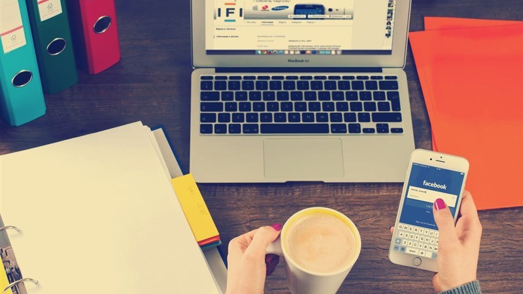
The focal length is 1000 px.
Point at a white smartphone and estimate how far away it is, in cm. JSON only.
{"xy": [420, 206], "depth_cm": 121.5}
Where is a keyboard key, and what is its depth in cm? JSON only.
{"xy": [295, 128], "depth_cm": 131.5}
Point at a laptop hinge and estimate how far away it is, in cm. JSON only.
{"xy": [298, 70], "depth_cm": 136.7}
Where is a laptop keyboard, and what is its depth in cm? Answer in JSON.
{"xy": [299, 106], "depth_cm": 132.9}
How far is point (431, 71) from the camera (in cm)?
139.8
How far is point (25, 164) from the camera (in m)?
1.23
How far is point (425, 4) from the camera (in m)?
1.49
